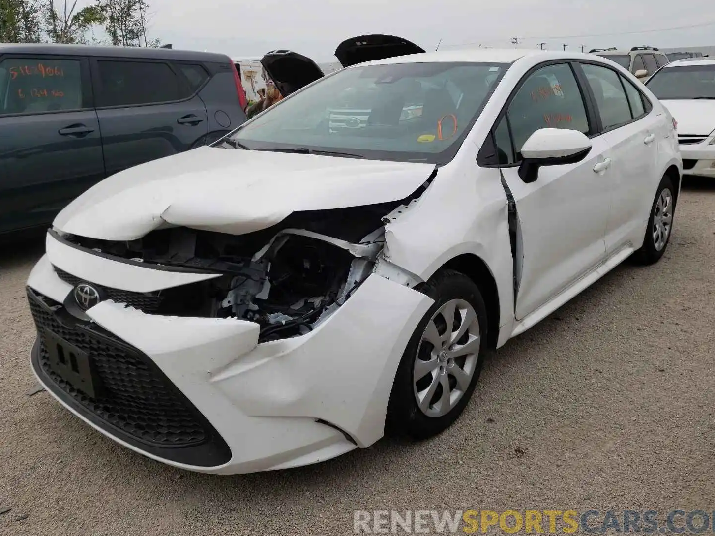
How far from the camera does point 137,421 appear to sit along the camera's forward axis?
2.24 m

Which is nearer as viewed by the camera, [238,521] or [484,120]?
[238,521]

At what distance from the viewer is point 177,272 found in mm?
2103

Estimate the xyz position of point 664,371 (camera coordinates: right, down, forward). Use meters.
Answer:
(1.52, 0.51, 3.10)

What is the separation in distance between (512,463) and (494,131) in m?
1.43

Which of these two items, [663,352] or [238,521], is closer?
[238,521]

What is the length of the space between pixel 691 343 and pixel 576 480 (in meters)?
1.50

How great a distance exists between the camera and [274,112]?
362cm

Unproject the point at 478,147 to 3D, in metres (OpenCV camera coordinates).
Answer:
(0.53, -0.52, 2.72)

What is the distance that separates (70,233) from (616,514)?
7.35 feet

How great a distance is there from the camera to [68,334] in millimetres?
2314

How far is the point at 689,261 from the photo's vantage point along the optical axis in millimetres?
4672

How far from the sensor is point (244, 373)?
202cm

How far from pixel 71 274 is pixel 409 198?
1291 mm

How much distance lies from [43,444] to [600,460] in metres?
2.26

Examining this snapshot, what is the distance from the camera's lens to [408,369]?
2290 millimetres

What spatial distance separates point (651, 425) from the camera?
265 cm

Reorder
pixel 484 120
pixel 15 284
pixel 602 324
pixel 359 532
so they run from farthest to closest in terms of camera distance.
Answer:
pixel 15 284
pixel 602 324
pixel 484 120
pixel 359 532

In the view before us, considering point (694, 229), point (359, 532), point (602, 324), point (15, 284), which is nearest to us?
point (359, 532)

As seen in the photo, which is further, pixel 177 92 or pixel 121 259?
pixel 177 92

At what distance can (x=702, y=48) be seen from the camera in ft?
106

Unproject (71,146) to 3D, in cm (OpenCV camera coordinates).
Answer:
(-226, -96, 499)

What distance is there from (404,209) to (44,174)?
3592mm
